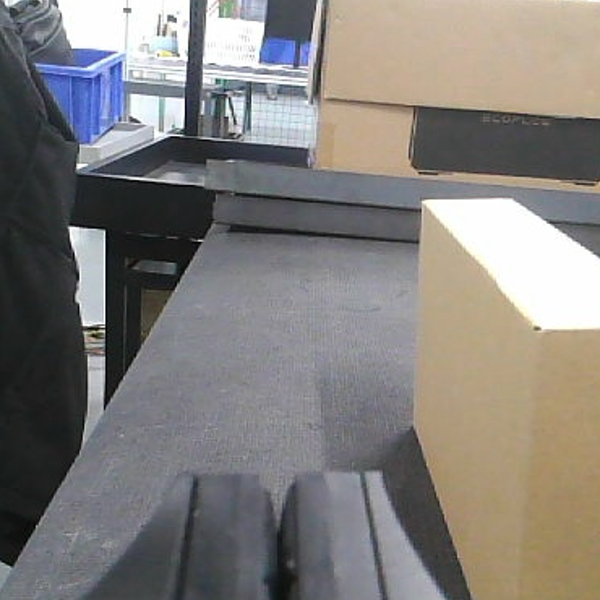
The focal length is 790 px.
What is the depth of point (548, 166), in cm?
101.2
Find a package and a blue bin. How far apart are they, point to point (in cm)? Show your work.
Package: at (558, 93), depth ≈ 97.5 cm
Blue bin: at (85, 88), depth ≈ 173.3 cm
Gap across the image ≈ 78.0 cm
Depth gap = 173.3 - 97.5 = 75.8 cm
Total distance = √(gap across the image² + depth gap²) = √(78.0² + 75.8²) = 108.8 cm
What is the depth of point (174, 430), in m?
0.50
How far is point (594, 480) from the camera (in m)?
0.28
